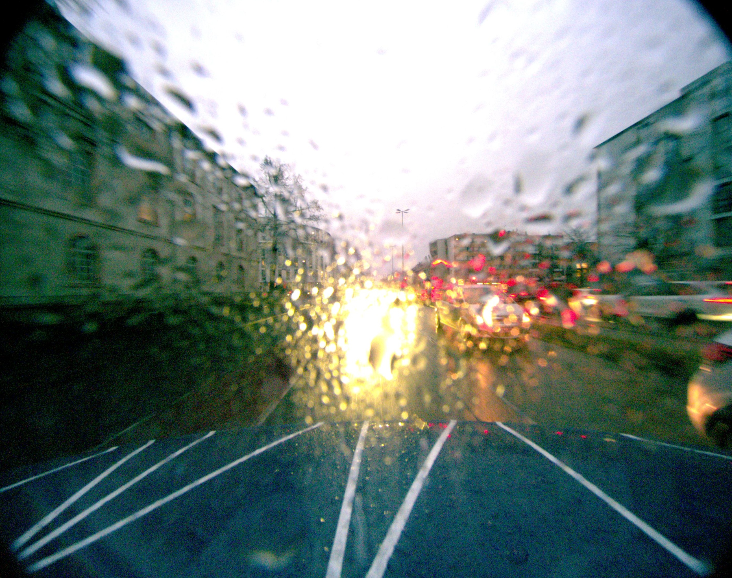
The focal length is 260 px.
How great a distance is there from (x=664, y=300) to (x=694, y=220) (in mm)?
23532

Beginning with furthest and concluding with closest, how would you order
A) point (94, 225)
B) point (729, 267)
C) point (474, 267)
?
1. point (474, 267)
2. point (729, 267)
3. point (94, 225)

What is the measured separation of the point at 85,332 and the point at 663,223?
1641 inches

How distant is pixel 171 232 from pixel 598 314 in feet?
80.1

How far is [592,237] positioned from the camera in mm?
32871

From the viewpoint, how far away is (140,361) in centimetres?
646

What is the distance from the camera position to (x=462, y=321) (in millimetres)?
7245

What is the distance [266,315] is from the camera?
54.8 feet

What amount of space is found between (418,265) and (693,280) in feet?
78.4

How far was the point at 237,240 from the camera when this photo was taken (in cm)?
2580

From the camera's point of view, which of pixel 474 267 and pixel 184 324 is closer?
pixel 184 324

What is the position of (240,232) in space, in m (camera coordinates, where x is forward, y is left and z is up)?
(26.40, 13.05, 6.06)

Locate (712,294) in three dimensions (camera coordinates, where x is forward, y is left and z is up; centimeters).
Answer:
(793, -1065, -9)

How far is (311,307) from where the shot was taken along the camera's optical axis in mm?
25283

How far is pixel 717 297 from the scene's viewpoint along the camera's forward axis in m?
7.81

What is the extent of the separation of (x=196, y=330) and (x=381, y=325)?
25.5 feet

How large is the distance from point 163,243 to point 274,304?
9459 millimetres

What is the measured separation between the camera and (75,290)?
11.3 m

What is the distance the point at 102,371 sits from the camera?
559 centimetres

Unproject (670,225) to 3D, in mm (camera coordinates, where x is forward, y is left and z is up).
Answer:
(23821, -28063, 6181)

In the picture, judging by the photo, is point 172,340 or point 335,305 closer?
point 172,340

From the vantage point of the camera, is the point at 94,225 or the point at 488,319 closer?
the point at 488,319

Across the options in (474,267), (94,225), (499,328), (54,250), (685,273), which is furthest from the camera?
(474,267)
